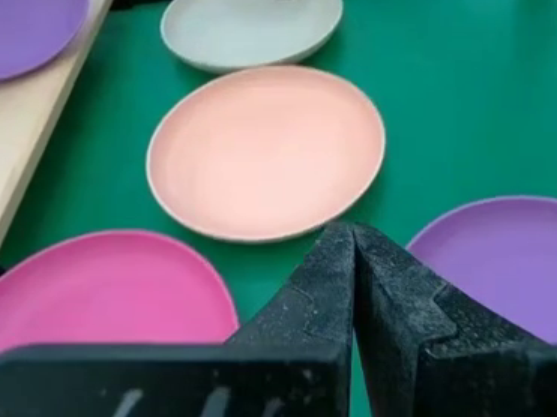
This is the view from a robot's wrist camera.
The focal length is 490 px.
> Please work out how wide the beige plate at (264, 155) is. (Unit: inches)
7.6in
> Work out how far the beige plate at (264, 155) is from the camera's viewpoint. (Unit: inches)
Maybe 16.4in.
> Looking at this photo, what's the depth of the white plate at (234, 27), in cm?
Approximately 54.2cm.
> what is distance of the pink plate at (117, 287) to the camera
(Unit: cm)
34.6cm from the camera.
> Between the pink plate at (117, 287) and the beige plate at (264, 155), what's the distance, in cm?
Looks like 15.5cm.
